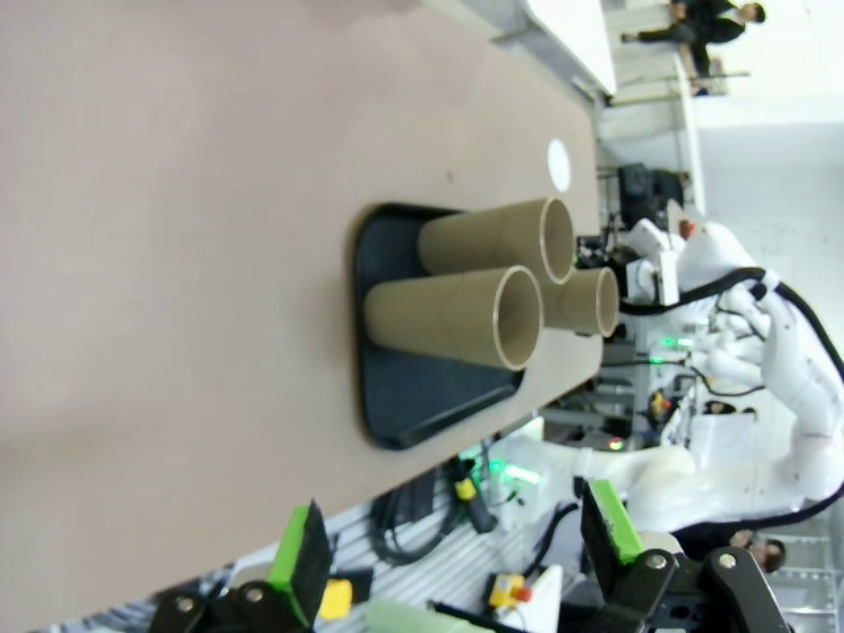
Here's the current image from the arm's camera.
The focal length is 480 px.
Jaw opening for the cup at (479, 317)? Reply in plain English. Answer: The cup at (479, 317) has a width of 7.2 centimetres.
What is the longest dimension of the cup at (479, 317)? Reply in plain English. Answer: The estimated length of the cup at (479, 317) is 16.8 centimetres.
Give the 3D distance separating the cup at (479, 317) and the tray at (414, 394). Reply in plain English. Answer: Measured point to point, the cup at (479, 317) and the tray at (414, 394) are 19.4 centimetres apart.
